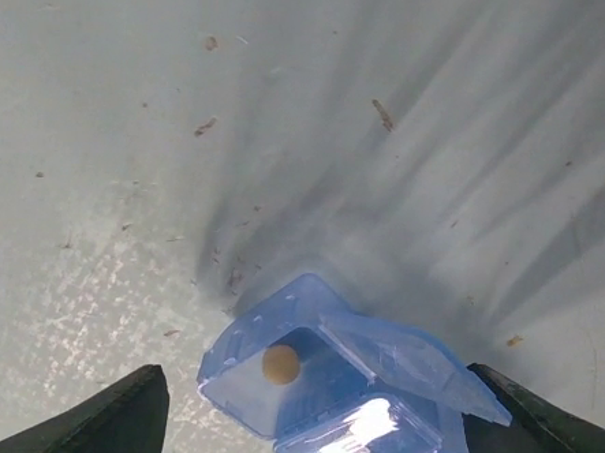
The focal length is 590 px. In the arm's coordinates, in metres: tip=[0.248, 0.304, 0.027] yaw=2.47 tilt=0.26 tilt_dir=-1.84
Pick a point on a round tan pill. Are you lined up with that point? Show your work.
Round tan pill: pixel (280, 359)
Where the gripper would land: (314, 375)
Gap right in the picture ≈ -0.010 m
Gap up in the picture ≈ 0.000 m
Picture right, in the arm's axes = (cos(yaw), sin(yaw)) = (cos(2.47), sin(2.47)) = (-0.783, 0.622)
Picture up, in the arm's axes = (-sin(yaw), cos(yaw)) = (-0.622, -0.783)
Move = gap right × picture right + gap up × picture up = -0.010 × (-0.783, 0.622) + 0.000 × (-0.622, -0.783) = (0.008, -0.006) m
Target = tip + move = (0.248, 0.304) + (0.008, -0.006) = (0.256, 0.298) m
Length of the move = √(0.008² + (-0.006)²) = 0.010 m
Lined up (within 0.02 m)? 0.010 < 0.02, so yes
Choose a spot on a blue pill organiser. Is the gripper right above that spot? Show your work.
Blue pill organiser: pixel (338, 381)
Where the gripper would land: (314, 375)
Gap right in the picture ≈ 0.007 m
Gap up in the picture ≈ 0.001 m
Picture right, in the arm's axes = (cos(yaw), sin(yaw)) = (cos(2.47), sin(2.47)) = (-0.783, 0.622)
Picture up, in the arm's axes = (-sin(yaw), cos(yaw)) = (-0.622, -0.783)
Move = gap right × picture right + gap up × picture up = 0.007 × (-0.783, 0.622) + 0.001 × (-0.622, -0.783) = (-0.006, 0.004) m
Target = tip + move = (0.248, 0.304) + (-0.006, 0.004) = (0.242, 0.308) m
Length of the move = √((-0.006)² + 0.004²) = 0.007 m
Lined up (within 0.02 m)? 0.007 < 0.02, so yes
